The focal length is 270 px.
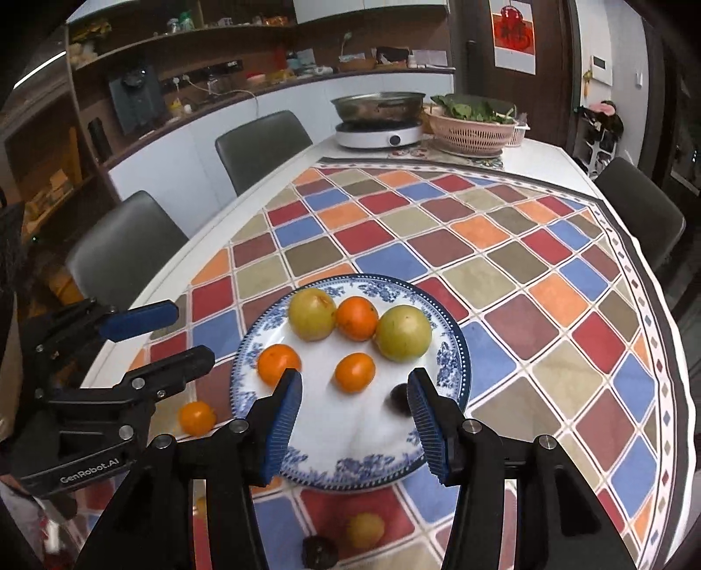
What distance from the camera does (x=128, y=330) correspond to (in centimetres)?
12.4

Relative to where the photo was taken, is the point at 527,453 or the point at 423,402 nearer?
the point at 527,453

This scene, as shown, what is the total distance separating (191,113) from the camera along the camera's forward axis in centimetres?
74.5

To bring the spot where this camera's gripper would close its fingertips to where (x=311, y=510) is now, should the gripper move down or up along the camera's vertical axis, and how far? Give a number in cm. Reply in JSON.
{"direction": "down", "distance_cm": 12.2}

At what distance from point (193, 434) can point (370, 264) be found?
275 mm

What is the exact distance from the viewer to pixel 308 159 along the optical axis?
66.1 centimetres

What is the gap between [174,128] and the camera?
695 mm

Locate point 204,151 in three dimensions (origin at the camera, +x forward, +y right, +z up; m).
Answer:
(0.859, -0.614, 0.621)

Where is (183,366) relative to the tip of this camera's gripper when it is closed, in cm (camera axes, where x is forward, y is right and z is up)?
(-1.7, -8.6, 0.5)

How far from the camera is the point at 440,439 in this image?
71mm

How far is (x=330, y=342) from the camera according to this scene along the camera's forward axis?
0.26 metres

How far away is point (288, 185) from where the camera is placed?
1.788 feet

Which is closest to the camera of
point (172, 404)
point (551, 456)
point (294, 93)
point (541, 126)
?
point (551, 456)

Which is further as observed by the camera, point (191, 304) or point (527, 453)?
point (191, 304)

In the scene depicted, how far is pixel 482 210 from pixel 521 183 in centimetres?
19.4

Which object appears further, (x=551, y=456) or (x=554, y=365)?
(x=554, y=365)

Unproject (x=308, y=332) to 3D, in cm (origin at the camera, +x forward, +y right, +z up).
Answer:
(24.4, -4.2, -2.8)

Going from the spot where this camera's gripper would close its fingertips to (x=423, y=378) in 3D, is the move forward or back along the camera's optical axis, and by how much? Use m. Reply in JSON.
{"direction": "back", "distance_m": 0.025}

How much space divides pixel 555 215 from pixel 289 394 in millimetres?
508

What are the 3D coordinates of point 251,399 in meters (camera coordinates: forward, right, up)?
(0.219, -0.093, -0.087)

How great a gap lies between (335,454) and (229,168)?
80.1 cm

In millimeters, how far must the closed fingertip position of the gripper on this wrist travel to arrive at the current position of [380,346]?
102

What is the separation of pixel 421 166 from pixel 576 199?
1.204 ft

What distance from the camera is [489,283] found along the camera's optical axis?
28.5 cm

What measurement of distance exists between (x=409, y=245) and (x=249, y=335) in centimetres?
22.8

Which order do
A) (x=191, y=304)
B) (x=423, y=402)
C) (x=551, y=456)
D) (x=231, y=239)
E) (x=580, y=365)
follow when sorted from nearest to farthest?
(x=551, y=456) < (x=423, y=402) < (x=580, y=365) < (x=191, y=304) < (x=231, y=239)

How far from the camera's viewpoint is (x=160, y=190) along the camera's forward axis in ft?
2.42
